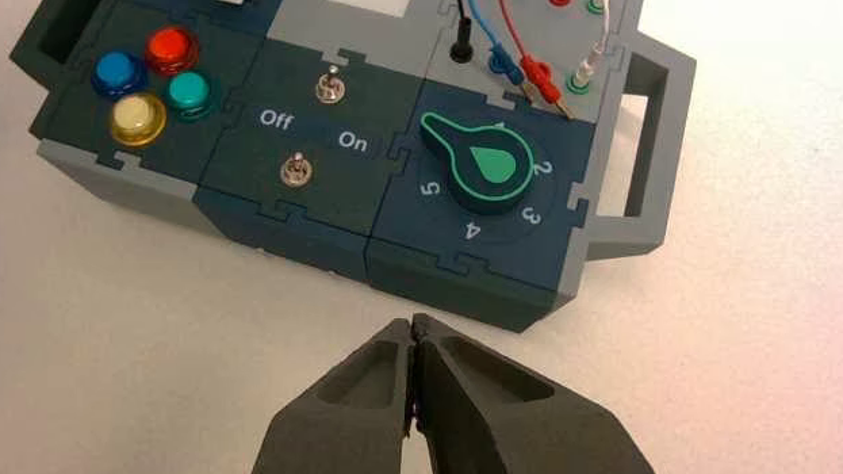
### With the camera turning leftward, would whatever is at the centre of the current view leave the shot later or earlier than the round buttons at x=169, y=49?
earlier

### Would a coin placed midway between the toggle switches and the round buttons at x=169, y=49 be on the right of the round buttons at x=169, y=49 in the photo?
yes

